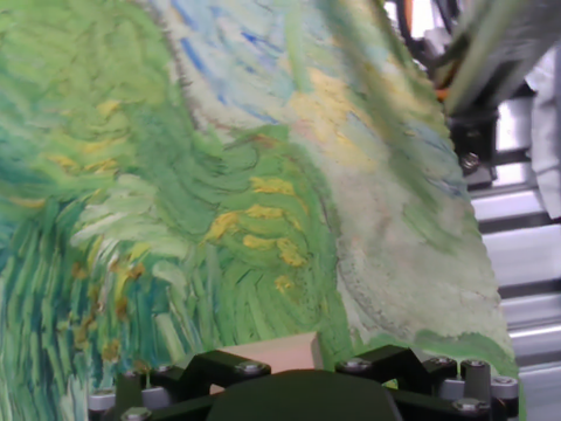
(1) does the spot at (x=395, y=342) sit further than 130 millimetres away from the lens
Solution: Yes
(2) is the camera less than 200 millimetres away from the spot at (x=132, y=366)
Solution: No
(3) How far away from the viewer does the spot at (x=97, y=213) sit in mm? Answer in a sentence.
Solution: The distance from the camera to the spot at (x=97, y=213) is 334 millimetres.
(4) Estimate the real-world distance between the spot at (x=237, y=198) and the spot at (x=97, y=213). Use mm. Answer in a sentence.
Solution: The actual distance between the spot at (x=237, y=198) and the spot at (x=97, y=213) is close to 88 millimetres.
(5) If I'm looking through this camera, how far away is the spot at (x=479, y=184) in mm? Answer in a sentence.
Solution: Seen from the camera, the spot at (x=479, y=184) lies at a depth of 305 millimetres.
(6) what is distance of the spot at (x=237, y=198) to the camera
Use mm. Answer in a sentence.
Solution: The distance between the lens and the spot at (x=237, y=198) is 322 millimetres.
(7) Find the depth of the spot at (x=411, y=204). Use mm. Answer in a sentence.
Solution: The spot at (x=411, y=204) has a depth from the camera of 303 millimetres.
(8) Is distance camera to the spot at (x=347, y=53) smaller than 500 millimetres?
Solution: Yes
